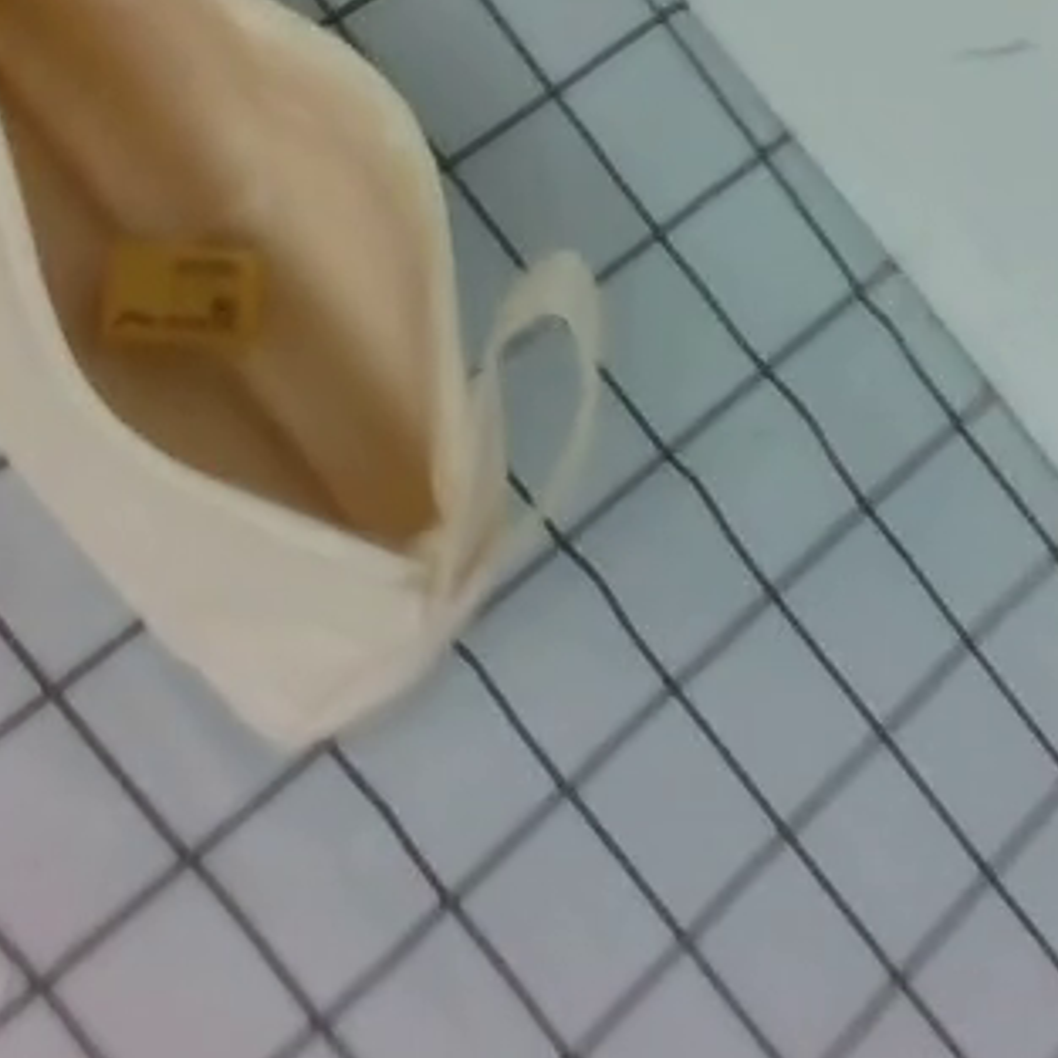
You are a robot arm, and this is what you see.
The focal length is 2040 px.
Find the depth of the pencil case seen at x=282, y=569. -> 387 mm
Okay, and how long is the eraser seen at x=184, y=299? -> 36 mm
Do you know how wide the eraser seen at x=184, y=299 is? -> 25 mm
